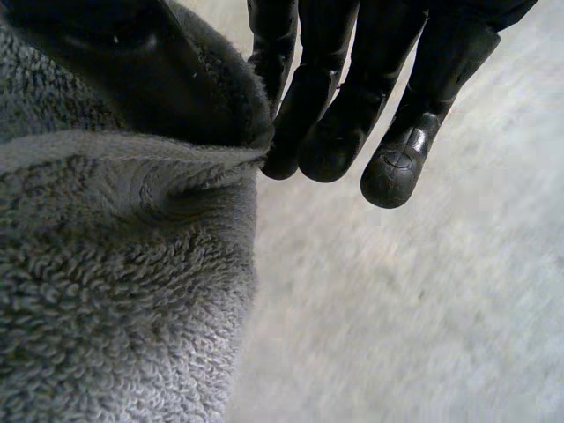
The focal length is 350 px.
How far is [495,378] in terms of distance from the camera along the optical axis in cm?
62.1

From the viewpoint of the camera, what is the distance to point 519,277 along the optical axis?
65.1cm

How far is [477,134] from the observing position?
718mm

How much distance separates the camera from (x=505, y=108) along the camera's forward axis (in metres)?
0.724

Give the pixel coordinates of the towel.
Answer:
(107,292)

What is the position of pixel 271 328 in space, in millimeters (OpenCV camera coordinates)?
(-14, 237, 686)

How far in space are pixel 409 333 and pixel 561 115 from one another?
0.550 m

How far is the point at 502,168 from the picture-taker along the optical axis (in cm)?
69.9

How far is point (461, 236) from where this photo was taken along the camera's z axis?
0.678m

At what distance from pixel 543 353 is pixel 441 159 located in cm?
40.1

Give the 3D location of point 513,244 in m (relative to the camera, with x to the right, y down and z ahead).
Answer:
(0.453, 0.070, 0.664)

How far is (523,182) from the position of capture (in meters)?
0.687

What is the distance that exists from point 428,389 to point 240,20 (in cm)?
89.0

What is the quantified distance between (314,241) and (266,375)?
278 mm

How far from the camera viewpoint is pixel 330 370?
0.657 metres
